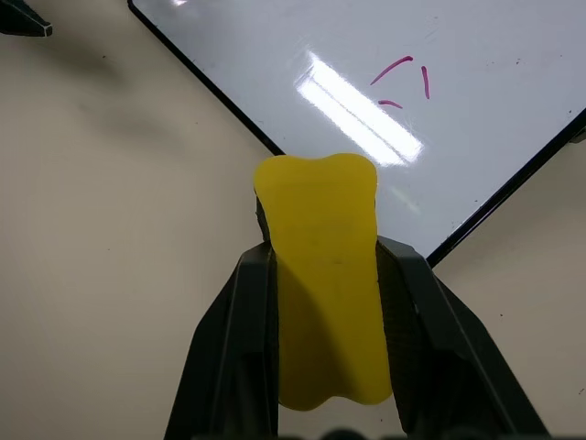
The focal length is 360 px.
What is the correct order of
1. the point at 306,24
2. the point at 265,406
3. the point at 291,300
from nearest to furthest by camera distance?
the point at 265,406 → the point at 291,300 → the point at 306,24

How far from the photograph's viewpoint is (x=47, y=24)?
0.548ft

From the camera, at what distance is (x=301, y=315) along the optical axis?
0.089m

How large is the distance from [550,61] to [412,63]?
0.057 m

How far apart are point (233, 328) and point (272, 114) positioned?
0.540ft

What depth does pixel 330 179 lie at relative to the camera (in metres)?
0.100

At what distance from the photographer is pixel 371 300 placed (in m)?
0.090

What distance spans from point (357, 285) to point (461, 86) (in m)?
0.126

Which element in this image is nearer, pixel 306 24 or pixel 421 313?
pixel 421 313

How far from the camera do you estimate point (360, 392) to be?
85 millimetres

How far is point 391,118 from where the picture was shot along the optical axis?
17.9cm

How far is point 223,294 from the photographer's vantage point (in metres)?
0.074

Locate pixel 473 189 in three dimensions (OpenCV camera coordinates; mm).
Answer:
(83, -14, 160)

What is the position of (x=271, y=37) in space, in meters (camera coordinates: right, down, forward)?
(-0.010, -0.106, 0.209)

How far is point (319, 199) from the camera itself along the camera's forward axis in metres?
0.098

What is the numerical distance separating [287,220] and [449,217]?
0.325ft

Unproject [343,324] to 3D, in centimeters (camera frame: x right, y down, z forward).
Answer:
(1.4, 2.6, 8.9)

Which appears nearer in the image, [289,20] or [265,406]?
[265,406]

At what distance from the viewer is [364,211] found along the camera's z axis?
0.318 feet

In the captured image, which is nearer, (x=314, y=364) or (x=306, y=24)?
(x=314, y=364)

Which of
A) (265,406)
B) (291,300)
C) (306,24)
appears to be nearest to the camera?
(265,406)
